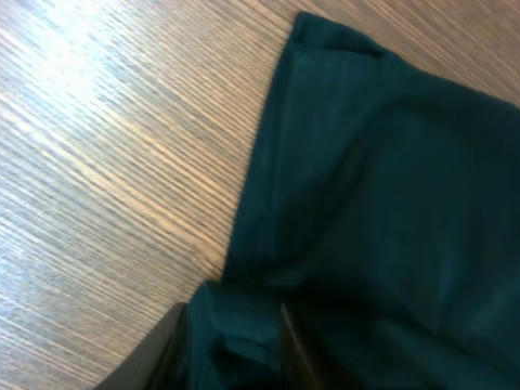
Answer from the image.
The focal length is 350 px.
**how far till the fingertips are even with the limp black fabric garment @ (408, 220)
A. 3.4cm
B. 2.1cm
C. 8.4cm
D. 5.3cm**
C.

**Does reaching the limp black fabric garment @ (408, 220) mean moving the hand left or right?
A. left
B. right**
B.

